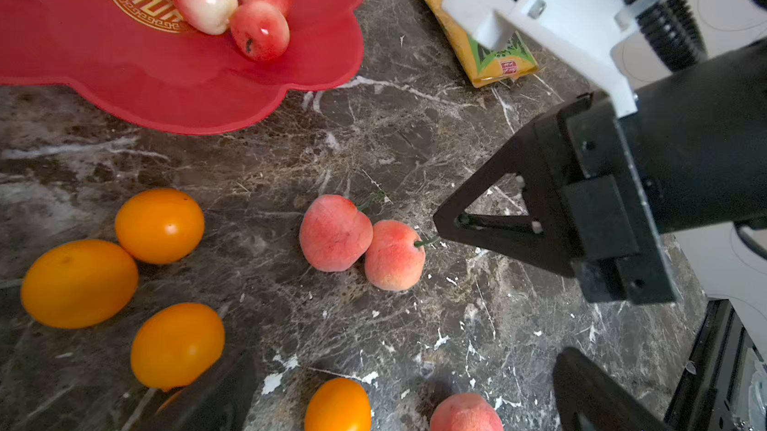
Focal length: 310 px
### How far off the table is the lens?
19.6 centimeters.

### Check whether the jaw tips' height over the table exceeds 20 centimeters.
No.

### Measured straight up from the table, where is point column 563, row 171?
13.7 centimeters.

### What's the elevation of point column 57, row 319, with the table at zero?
2.4 centimeters.

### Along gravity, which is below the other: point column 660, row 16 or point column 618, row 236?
Point column 618, row 236.

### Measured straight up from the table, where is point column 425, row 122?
0.0 centimeters.

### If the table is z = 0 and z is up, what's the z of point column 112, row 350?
0.0 centimeters.

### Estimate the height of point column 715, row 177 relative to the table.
17.0 centimeters.

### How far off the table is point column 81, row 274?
3.0 centimeters.

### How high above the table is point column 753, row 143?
18.2 centimeters.

